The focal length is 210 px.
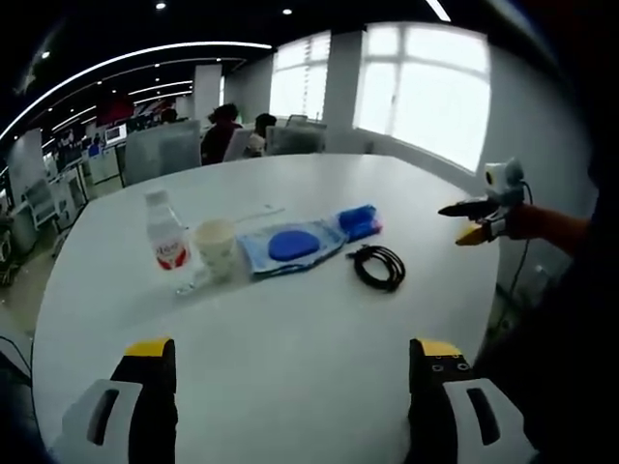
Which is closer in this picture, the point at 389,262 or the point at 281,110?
the point at 389,262

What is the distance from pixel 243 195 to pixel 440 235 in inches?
25.19

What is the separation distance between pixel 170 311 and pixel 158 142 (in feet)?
3.345

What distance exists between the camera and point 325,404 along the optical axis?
191mm

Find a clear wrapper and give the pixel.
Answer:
(290, 246)

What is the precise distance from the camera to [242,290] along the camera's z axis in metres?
0.328

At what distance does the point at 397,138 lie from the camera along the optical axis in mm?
2255

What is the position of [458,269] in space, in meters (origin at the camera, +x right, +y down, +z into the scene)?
(0.399, 0.065, 0.412)

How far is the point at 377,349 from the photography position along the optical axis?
0.840 ft

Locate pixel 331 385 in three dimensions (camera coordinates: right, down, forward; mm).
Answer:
(35, 179, 213)

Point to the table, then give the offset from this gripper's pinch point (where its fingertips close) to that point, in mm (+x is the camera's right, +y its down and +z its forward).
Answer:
(290,387), offset (-13, 127, 84)

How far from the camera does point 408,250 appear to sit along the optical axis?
18.03 inches

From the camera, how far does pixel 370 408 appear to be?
184mm

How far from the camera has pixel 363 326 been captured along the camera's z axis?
28.9 centimetres

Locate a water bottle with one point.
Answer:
(168, 242)

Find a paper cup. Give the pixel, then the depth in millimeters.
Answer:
(217,248), 299 millimeters

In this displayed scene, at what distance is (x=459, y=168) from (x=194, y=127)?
249.2 centimetres

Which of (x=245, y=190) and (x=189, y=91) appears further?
(x=189, y=91)

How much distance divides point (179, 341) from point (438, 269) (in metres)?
0.538

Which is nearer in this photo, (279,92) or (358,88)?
(358,88)

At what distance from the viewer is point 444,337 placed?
263 mm
